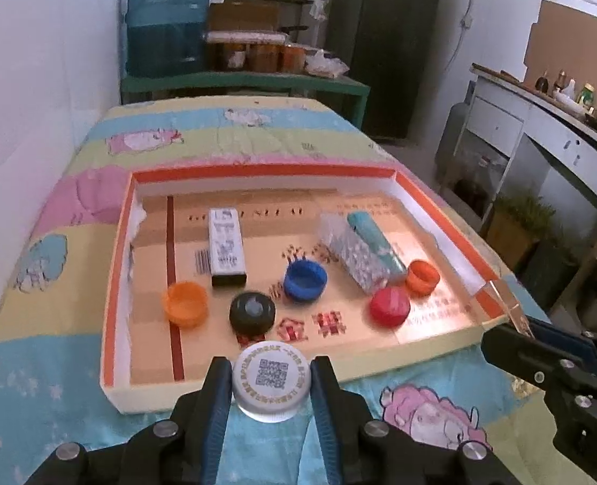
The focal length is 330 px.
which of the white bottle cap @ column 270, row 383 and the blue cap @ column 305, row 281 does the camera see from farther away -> The blue cap is deeper.
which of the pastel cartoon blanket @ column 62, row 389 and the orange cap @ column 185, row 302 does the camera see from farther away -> The orange cap is deeper.
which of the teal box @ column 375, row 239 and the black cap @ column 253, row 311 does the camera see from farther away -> The teal box is deeper.
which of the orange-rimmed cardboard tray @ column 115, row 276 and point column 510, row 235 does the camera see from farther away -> Point column 510, row 235 is deeper.
